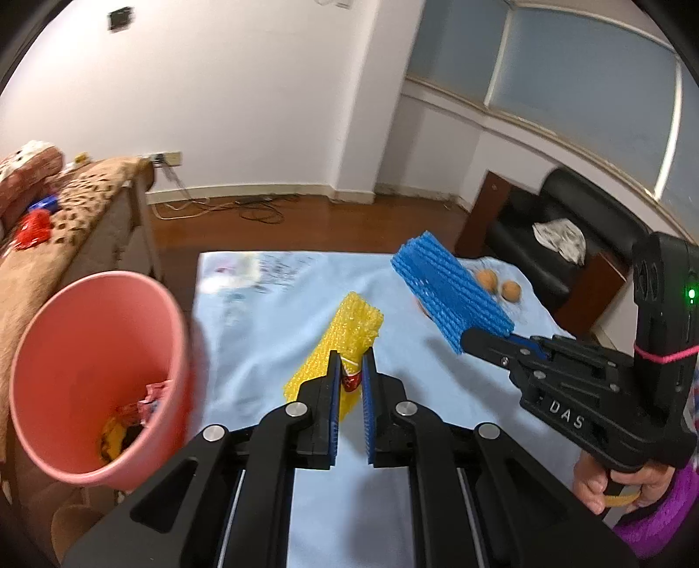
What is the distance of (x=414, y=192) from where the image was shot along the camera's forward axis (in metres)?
2.160

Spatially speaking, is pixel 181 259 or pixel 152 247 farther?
pixel 181 259

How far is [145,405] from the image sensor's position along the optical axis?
256 millimetres

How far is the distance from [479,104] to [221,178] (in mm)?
2106

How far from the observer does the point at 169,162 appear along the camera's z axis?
120.8 cm

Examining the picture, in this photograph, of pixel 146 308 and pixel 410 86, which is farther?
pixel 410 86

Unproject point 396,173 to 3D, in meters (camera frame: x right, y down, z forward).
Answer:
(0.363, -0.909, 1.979)

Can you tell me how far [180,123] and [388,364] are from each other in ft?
5.440

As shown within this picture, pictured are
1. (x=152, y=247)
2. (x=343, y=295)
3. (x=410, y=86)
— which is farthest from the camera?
(x=410, y=86)

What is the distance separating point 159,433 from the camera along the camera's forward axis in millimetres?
128

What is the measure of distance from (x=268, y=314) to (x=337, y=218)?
4.549 ft

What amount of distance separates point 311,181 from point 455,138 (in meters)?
1.290

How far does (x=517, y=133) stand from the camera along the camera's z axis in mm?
1545

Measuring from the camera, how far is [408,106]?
5.232 ft

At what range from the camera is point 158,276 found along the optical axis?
2.827 ft

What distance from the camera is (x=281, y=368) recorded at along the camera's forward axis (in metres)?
0.228

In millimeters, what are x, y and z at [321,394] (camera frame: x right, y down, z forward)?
(-10, 38, 90)

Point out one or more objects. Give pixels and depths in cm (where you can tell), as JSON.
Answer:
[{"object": "pink bin", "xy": [88, 367]}, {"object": "yellow foam net", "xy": [341, 345]}, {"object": "blue net", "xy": [450, 293]}, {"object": "small red-and-white wrapper", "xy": [351, 379], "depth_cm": 12.0}]
